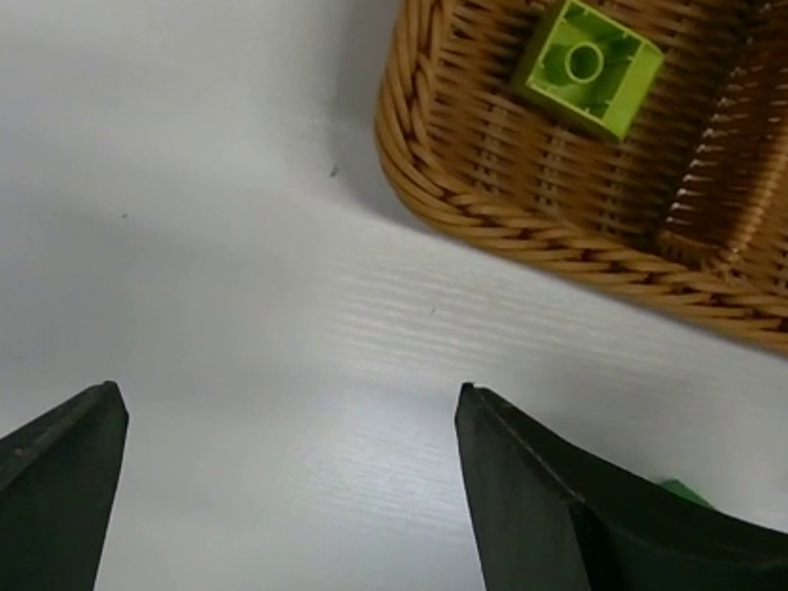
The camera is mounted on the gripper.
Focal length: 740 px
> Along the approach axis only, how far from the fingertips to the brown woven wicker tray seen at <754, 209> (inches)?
3.5 in forward.
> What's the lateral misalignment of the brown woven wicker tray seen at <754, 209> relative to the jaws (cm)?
Around 14.3 cm to the right.
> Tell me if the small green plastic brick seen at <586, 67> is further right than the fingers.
yes
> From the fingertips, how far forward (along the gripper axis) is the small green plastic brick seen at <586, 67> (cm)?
Estimated 14.4 cm.
